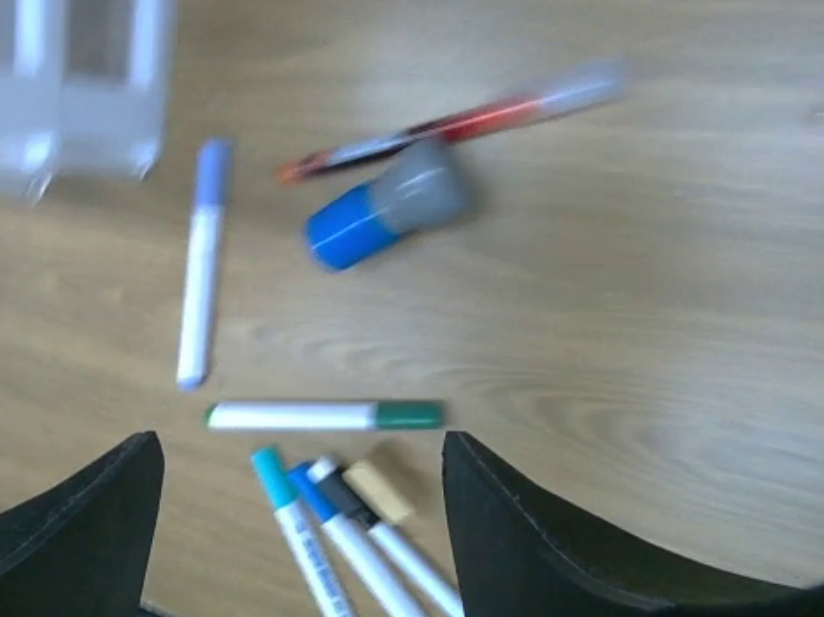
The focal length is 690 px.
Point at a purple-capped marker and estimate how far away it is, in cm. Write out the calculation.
Pixel: (214, 156)
Opposite edges: (189, 390), (216, 139)
Apparent size = √((216 - 189)² + (390 - 139)²) = 252 px
Real size ≈ 12.4 cm
Depth = focal length × real size / apparent size = 690 × 12.4 / 252 = 34.0 cm
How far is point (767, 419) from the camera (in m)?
0.25
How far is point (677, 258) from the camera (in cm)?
25.5
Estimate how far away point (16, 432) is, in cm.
42.9
